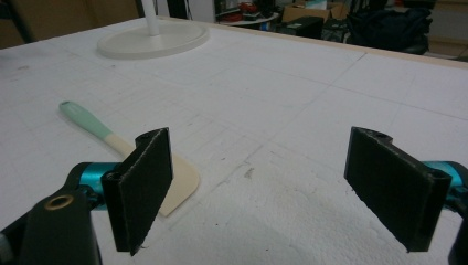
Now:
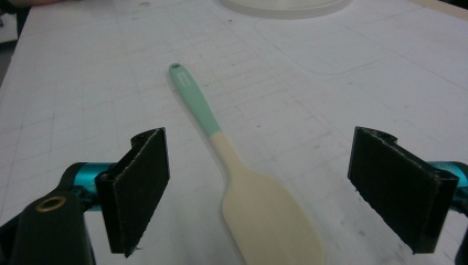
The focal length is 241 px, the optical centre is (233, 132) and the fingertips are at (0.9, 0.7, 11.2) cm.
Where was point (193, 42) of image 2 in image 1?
[81, 85]
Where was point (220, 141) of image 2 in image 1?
[114, 140]
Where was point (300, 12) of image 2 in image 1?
[170, 50]
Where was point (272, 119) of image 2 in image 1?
[155, 118]
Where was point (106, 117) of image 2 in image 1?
out of view
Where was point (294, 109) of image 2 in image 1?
[171, 108]
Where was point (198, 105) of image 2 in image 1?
[91, 124]
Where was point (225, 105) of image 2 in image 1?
[116, 119]
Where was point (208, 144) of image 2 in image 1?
[104, 145]
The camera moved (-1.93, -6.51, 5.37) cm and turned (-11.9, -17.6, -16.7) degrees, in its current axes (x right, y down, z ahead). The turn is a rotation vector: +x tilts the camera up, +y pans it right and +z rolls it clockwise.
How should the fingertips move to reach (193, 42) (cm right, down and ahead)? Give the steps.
In image 1: (81, 85)
Lens distortion: small
Corrected for the turn = (81, 85) rotated by (11.9, 17.6, 16.7) degrees = (187, 9)
Disparity in y = 9 − 42 = -33 px
Pixels from centre = 9 − 132 = -123 px
Depth = (focal length × move down − pixels from centre × move ahead) ÷ disparity = (241 × (-6.51) − (-123) × 5.37) ÷ (-33) = (-1568.91 − (-660.51)) ÷ (-33) = -908.4 ÷ (-33) = 27.5 cm
Right of the camera = (x − centre x) × depth ÷ focal length = (193 − 233) × 27.5 ÷ 241 = -4.6 cm
Down from the camera = (y − centre y) × depth ÷ focal length = (42 − 132) × 27.5 ÷ 241 = -10.3 cm
Offset = (right, down, depth) − fingertips = (-4.6, -10.3, 27.5) − (0.9, 0.7, 11.2) = (-5.5, -11.0, 16.3) cm
Is that point where the fingertips would close? no
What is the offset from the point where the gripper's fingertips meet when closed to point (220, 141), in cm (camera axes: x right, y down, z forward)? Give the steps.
In image 1: (114, 140)
Lens distortion: small
Corrected for the turn = (114, 140) rotated by (11.9, 17.6, 16.7) degrees = (203, 69)
Disparity in y = 69 − 141 = -72 px
Pixels from centre = 69 − 132 = -63 px
Depth = (focal length × move down − pixels from centre × move ahead) ÷ disparity = (241 × (-6.51) − (-63) × 5.37) ÷ (-72) = (-1568.91 − (-338.31)) ÷ (-72) = -1230.6 ÷ (-72) = 17.1 cm
Right of the camera = (x − centre x) × depth ÷ focal length = (220 − 233) × 17.1 ÷ 241 = -0.9 cm
Down from the camera = (y − centre y) × depth ÷ focal length = (141 − 132) × 17.1 ÷ 241 = 0.6 cm
Offset = (right, down, depth) − fingertips = (-0.9, 0.6, 17.1) − (0.9, 0.7, 11.2) = (-1.8, -0.1, 5.9) cm
Is that point where the fingertips would close? no
